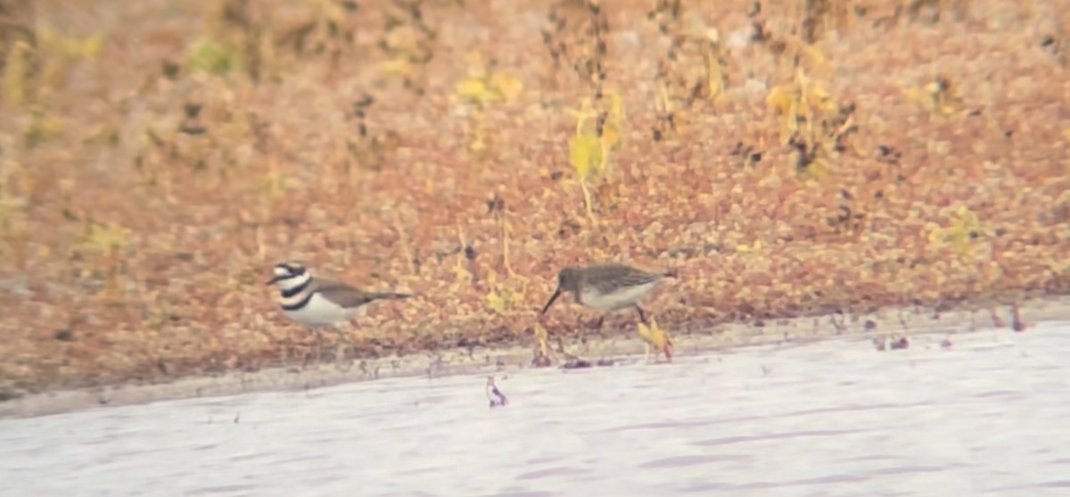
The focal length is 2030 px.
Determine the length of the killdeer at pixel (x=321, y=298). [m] 0.22 m.
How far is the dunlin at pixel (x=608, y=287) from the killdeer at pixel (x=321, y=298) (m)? 0.44 m.
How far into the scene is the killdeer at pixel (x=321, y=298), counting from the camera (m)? 3.10 m.
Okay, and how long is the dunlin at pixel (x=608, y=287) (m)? 0.19 m.
